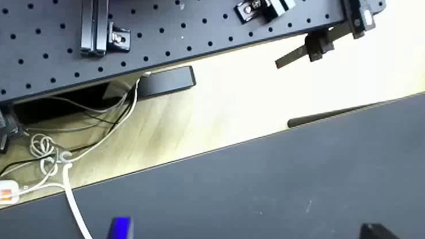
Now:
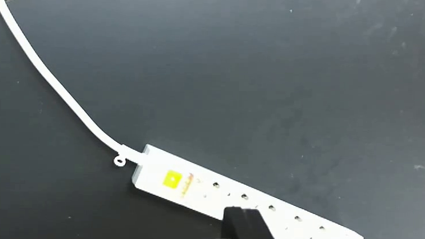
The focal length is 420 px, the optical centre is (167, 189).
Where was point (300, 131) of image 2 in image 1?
out of view
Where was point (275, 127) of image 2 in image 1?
out of view
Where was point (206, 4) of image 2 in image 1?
[204, 204]
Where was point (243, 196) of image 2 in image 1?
out of view
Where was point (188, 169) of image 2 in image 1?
out of view
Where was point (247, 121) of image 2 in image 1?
out of view
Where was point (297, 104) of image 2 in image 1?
out of view
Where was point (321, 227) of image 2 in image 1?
out of view
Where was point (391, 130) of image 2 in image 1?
out of view
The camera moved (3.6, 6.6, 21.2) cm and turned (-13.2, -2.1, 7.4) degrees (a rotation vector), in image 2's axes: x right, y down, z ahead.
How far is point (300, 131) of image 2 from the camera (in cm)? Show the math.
Same point in image 1: out of view, so can't triangulate
Estimated depth: about 55.0 cm
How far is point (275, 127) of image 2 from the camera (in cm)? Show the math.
Same point in image 1: out of view, so can't triangulate
Estimated depth: about 54.2 cm
